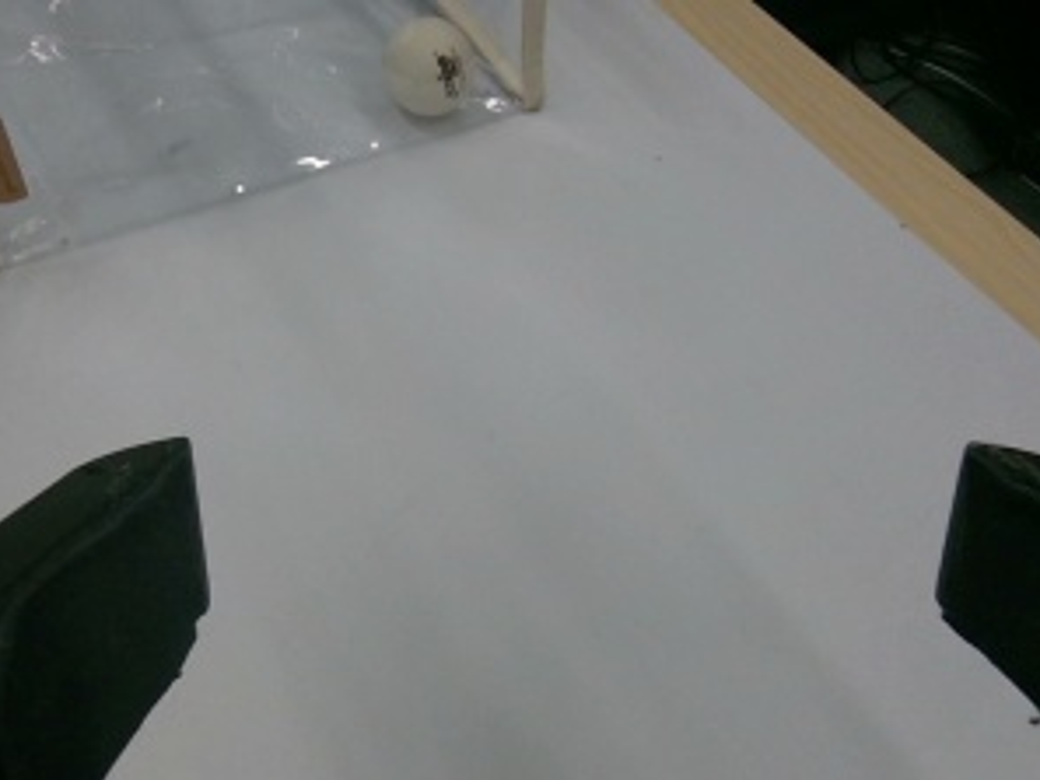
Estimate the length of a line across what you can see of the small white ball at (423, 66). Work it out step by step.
Real span ≈ 3.3 cm
Opposite edges: (386, 66), (463, 66)
Span in pixels = 463 − 386 = 77 px
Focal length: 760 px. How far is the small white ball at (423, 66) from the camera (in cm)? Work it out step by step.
Depth = focal length × real span / span in pixels = 760 × 3.3 / 77 = 32.6 cm
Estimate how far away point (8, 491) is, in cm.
22.7
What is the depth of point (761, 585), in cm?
24.7
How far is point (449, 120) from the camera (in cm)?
34.8
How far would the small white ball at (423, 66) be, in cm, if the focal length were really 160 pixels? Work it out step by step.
Depth = focal length × real span / span in pixels = 160 × 3.3 / 77 = 6.9 cm
